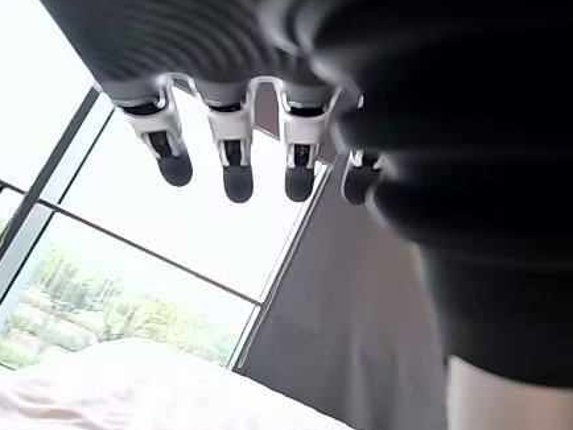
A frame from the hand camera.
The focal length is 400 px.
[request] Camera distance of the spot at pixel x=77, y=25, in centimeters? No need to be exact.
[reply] It's 9 centimeters away.
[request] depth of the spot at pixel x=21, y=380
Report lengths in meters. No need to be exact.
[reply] Depth: 0.39 meters.
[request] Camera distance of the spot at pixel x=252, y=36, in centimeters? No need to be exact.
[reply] Depth: 9 centimeters.
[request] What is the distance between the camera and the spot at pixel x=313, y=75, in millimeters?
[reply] Roughly 121 millimeters.
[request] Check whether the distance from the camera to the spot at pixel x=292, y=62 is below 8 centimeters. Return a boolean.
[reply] false
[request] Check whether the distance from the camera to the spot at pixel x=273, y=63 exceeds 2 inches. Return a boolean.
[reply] true
